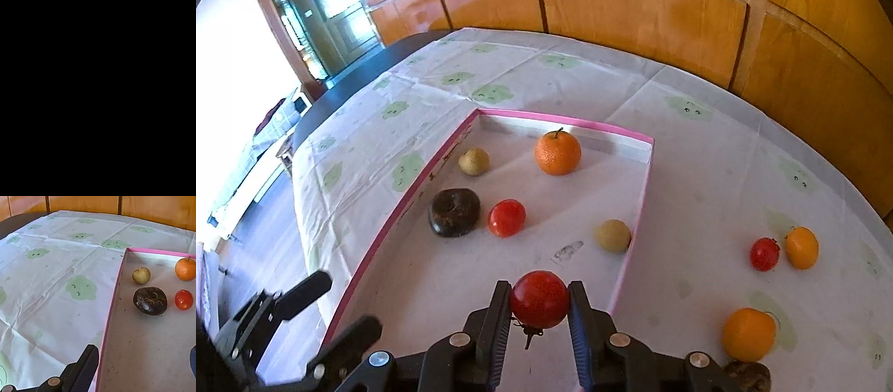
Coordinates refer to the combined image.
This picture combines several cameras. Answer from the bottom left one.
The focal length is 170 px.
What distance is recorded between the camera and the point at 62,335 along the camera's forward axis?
0.204m

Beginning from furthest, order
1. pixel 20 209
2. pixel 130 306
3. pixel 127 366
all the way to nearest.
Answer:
1. pixel 20 209
2. pixel 130 306
3. pixel 127 366

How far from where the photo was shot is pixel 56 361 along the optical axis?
17.8cm

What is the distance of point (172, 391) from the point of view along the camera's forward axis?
136 millimetres

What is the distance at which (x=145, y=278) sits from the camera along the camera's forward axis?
0.242 meters

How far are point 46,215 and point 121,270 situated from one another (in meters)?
0.557

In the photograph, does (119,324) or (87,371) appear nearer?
(87,371)

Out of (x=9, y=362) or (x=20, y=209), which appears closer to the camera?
(x=9, y=362)

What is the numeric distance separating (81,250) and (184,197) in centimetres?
35.0

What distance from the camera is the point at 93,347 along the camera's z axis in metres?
0.108

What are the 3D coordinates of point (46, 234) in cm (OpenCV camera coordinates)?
(-15.8, -17.1, 46.6)

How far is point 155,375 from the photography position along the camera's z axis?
15.1cm

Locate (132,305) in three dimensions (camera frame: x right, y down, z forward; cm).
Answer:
(4.6, 1.6, 22.5)

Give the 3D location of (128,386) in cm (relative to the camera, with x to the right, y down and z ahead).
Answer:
(2.6, 9.0, 14.7)

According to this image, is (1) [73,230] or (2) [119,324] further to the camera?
(1) [73,230]

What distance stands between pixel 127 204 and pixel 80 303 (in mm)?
441

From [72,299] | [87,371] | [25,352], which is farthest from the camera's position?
[72,299]

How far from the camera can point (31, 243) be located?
1.408 feet

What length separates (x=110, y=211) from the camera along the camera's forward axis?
579mm

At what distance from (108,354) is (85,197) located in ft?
1.984

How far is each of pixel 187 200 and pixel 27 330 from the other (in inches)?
20.50

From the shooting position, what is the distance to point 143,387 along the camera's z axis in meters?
0.144

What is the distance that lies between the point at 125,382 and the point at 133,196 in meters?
0.545
